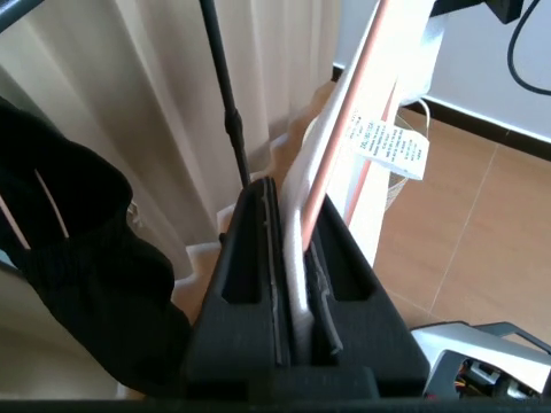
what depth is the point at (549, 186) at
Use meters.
The estimated depth of the point at (549, 186) from the camera is 1.469 m.
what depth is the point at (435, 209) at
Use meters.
The estimated depth of the point at (435, 209) from the camera is 1.478 m.
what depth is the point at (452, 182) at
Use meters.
The estimated depth of the point at (452, 182) from the camera is 1.526 m.
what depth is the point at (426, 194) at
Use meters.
The estimated depth of the point at (426, 194) from the camera is 1.513 m.
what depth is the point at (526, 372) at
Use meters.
The estimated depth of the point at (526, 372) from the camera is 0.967 m.
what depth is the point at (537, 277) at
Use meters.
The estimated depth of the point at (537, 277) from the camera is 1.307 m.
